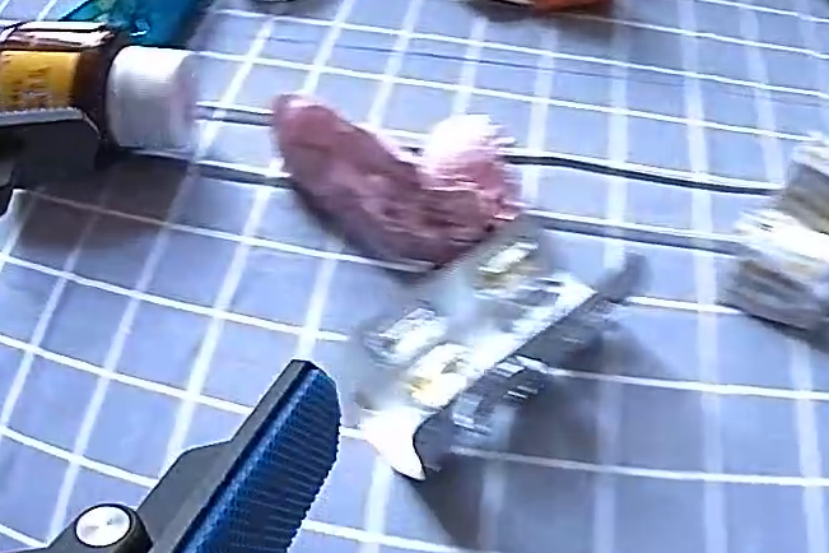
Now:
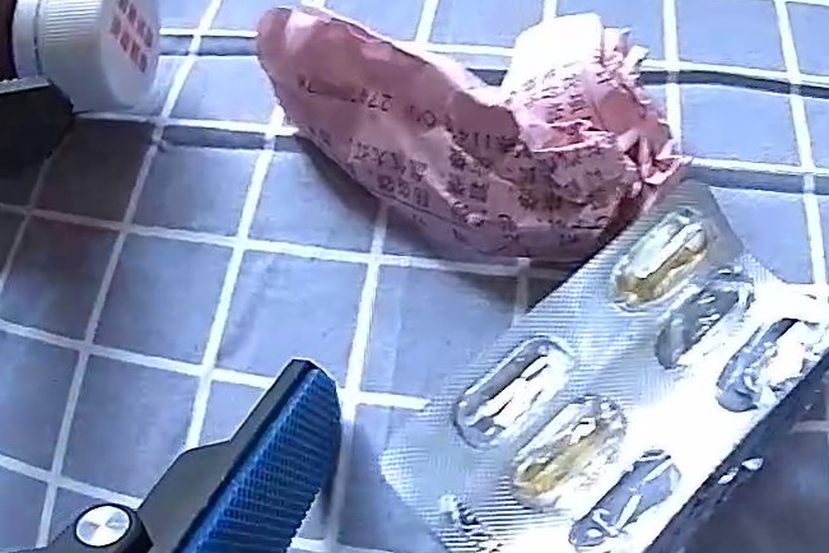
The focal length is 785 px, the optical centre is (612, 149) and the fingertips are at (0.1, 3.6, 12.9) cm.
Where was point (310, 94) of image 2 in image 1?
[298, 149]
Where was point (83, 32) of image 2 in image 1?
[155, 95]
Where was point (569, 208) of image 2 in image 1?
[449, 226]
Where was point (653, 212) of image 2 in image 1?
[504, 237]
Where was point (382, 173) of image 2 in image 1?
[340, 201]
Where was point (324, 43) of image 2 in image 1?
[309, 119]
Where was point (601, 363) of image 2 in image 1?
[459, 322]
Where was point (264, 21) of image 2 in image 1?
[271, 102]
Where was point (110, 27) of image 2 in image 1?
[172, 95]
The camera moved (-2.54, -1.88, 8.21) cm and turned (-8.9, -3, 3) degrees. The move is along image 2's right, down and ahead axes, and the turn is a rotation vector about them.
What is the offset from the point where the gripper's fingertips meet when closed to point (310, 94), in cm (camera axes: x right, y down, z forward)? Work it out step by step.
In image 1: (298, 149)
Lens distortion: too large to triangulate
Depth ≈ 13.1 cm
Right of the camera ≈ -5.3 cm
Down from the camera ≈ -1.0 cm
Offset = (right, down, depth) − fingertips = (-5.3, -1.0, 13.1) − (0.1, 3.6, 12.9) = (-5.4, -4.6, 0.2) cm
Between the fingers? no
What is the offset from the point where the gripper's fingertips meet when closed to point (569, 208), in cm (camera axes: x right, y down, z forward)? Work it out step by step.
In image 1: (449, 226)
Lens distortion: small
With the camera's turn undone = (449, 226) rotated by (8.9, 3, -3) degrees = (493, 111)
Parallax in y = 111 − 208 = -97 px
Pixels from centre = 111 − 149 = -38 px
Depth = (focal length × move down − pixels from centre × move ahead) / parallax = (785 × (-1.88) − (-38) × 8.21) / (-97) = (-1475.8 − (-311.98)) / (-97) = -1163.82 / (-97) = 12.0 cm
Right of the camera = (x − centre x) × depth / focal length = (569 − 612) × 12.0 / 785 = -0.7 cm
Down from the camera = (y − centre y) × depth / focal length = (208 − 149) × 12.0 / 785 = 0.9 cm
Offset = (right, down, depth) − fingertips = (-0.7, 0.9, 12.0) − (0.1, 3.6, 12.9) = (-0.8, -2.7, -0.9) cm
Between the fingers? no
